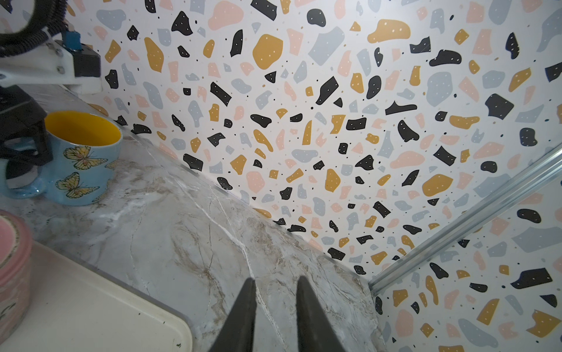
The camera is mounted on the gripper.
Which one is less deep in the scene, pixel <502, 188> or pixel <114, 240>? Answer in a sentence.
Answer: It's pixel <114, 240>.
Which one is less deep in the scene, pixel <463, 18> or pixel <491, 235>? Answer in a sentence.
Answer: It's pixel <463, 18>.
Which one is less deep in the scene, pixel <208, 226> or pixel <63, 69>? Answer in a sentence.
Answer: It's pixel <63, 69>.
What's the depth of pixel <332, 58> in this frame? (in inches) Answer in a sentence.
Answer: Pixel <332, 58> sits about 16.1in away.
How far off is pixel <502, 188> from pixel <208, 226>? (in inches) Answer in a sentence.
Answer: They're about 27.2in apart.
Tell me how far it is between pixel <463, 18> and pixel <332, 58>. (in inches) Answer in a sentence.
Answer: They're about 9.2in apart.
